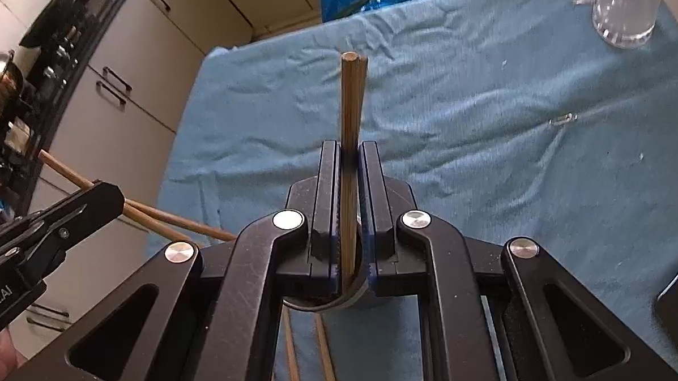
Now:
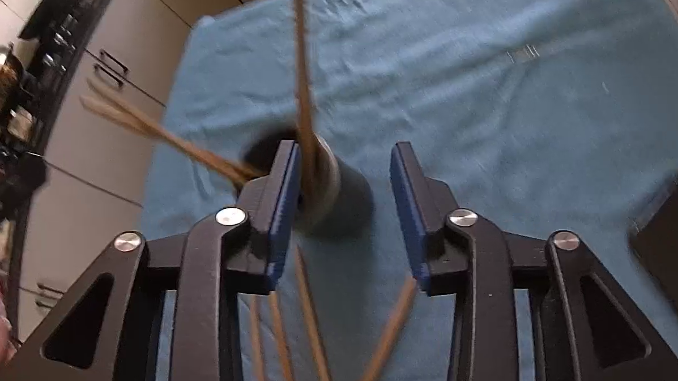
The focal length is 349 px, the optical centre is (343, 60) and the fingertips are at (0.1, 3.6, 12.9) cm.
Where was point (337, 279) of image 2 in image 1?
[362, 347]
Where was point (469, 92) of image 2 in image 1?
[506, 157]
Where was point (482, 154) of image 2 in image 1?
[517, 223]
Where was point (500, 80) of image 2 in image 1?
[538, 145]
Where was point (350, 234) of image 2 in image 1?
[378, 305]
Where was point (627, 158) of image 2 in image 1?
[657, 227]
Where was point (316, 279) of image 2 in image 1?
[339, 347]
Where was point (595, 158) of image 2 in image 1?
[626, 227]
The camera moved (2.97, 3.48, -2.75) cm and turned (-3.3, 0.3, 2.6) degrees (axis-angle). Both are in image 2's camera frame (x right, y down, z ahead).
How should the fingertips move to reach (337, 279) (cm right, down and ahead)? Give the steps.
Match in image 1: (362, 347)
Lens distortion: too large to triangulate
Depth by eye ~ 26.8 cm
Right of the camera ~ -0.5 cm
Down from the camera ~ 19.7 cm
From the fingertips = (right, down, depth) - fingertips = (-0.5, 19.7, 26.8) - (0.1, 3.6, 12.9) = (-0.6, 16.1, 13.9) cm
Between the fingers? no
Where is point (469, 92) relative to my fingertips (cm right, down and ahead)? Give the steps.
Match in image 1: (506, 157)
Lens distortion: too large to triangulate
Depth by eye ~ 31.7 cm
Right of the camera ~ 12.1 cm
Down from the camera ~ 3.1 cm
From the fingertips = (right, down, depth) - fingertips = (12.1, 3.1, 31.7) - (0.1, 3.6, 12.9) = (12.0, -0.5, 18.8) cm
Between the fingers? no
